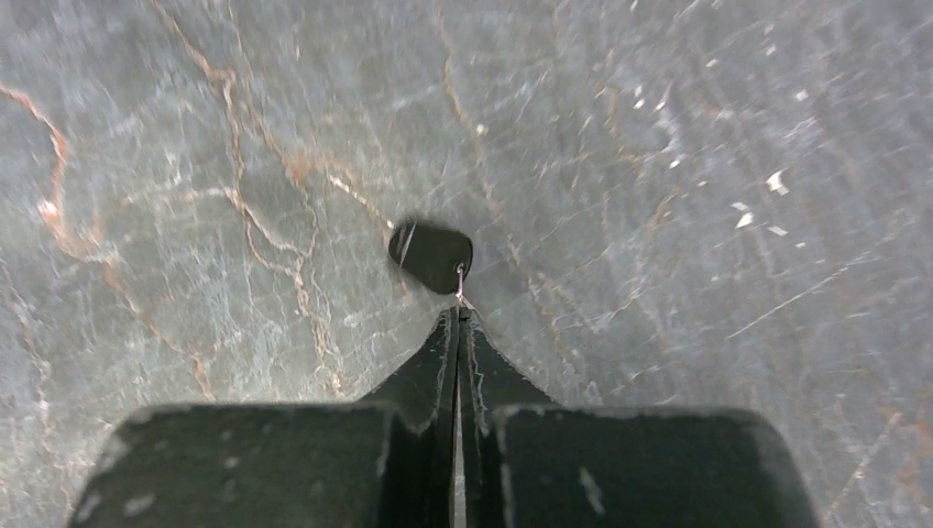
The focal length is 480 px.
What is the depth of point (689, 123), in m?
0.22
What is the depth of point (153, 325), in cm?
17.9
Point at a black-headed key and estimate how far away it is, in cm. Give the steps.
Location: (429, 248)
Endpoints: (391, 234), (468, 272)
Apparent size = sqrt((468 - 391)^2 + (272 - 234)^2) = 86 px
Physical size: about 3.5 cm
Distance = focal length * physical size / apparent size = 480 * 3.5 / 86 = 19.5 cm
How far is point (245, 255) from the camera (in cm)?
18.6
